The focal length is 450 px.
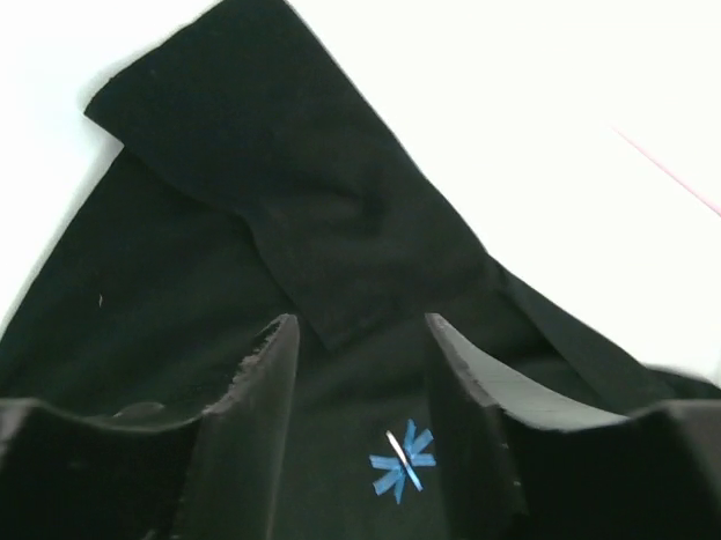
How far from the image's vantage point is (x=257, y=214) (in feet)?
0.752

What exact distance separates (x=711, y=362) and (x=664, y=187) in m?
0.219

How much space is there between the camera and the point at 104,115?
0.645ft

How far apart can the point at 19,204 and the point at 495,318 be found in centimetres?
27.8

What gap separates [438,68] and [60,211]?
0.217m

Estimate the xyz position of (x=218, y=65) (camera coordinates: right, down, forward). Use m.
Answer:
(-0.068, -0.098, 0.215)

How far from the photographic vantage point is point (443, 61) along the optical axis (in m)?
0.275

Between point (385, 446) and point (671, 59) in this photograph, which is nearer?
point (385, 446)

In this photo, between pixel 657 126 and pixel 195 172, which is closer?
pixel 195 172

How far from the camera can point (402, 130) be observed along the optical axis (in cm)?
26.8

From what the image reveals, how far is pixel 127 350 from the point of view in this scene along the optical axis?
0.210m

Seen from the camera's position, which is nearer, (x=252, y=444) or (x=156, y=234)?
(x=252, y=444)

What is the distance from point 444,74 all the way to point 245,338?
196mm

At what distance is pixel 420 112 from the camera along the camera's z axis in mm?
272

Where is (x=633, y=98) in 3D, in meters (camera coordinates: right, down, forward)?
(0.203, -0.127, 0.332)

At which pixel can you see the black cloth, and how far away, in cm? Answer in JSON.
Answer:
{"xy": [221, 164], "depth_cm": 22.0}

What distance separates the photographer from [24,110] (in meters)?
0.185

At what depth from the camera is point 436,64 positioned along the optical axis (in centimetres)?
27.3
